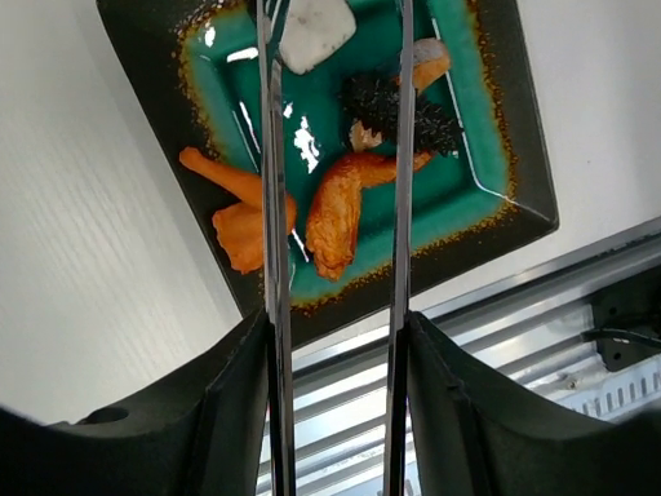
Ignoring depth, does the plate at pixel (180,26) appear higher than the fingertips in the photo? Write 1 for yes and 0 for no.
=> 1.
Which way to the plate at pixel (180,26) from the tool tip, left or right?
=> Left.
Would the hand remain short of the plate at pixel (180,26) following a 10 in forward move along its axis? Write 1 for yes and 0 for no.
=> 0
